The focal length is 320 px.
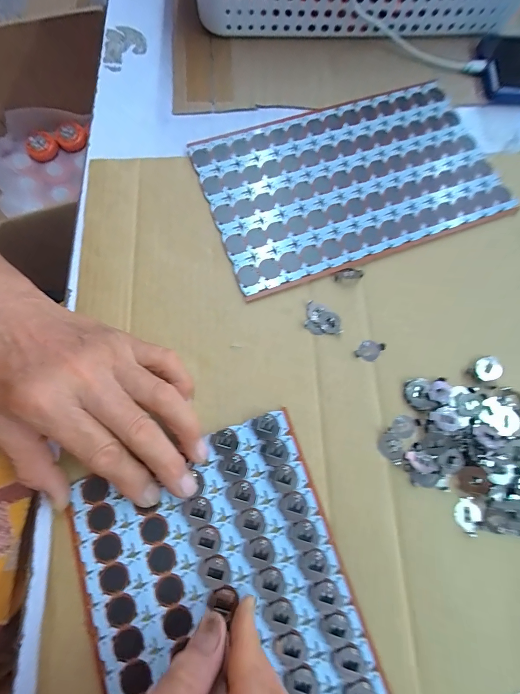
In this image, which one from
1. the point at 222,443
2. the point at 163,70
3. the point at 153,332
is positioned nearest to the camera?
the point at 222,443

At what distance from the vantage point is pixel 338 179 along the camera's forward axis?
0.277 meters

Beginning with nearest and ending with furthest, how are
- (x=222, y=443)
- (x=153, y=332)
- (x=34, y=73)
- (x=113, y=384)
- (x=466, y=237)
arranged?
(x=113, y=384) < (x=222, y=443) < (x=153, y=332) < (x=466, y=237) < (x=34, y=73)

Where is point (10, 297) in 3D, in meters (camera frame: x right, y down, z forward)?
(-0.165, -0.033, 0.209)

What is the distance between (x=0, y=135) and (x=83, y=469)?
89.9 centimetres

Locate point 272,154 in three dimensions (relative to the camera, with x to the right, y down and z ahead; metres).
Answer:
(0.011, -0.168, 0.278)

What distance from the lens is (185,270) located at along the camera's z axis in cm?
25.3

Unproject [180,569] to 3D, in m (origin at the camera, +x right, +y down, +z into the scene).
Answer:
(-0.050, 0.140, 0.200)

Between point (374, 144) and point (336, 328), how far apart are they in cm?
17.9

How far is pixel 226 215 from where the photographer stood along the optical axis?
262 mm

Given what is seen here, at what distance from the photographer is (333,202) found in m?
0.271

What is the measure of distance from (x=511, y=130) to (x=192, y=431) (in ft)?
1.297

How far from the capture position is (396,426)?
0.228 meters

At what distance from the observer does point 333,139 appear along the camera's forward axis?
0.944 feet

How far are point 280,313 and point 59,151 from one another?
33.27 inches

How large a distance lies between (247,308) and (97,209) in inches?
6.01

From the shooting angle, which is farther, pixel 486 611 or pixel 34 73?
pixel 34 73

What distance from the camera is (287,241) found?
0.258m

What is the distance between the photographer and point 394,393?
9.22 inches

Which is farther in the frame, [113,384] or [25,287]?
[25,287]

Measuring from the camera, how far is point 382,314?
0.823 ft

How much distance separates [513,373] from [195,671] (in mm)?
293

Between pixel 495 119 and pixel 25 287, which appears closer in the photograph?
pixel 25 287
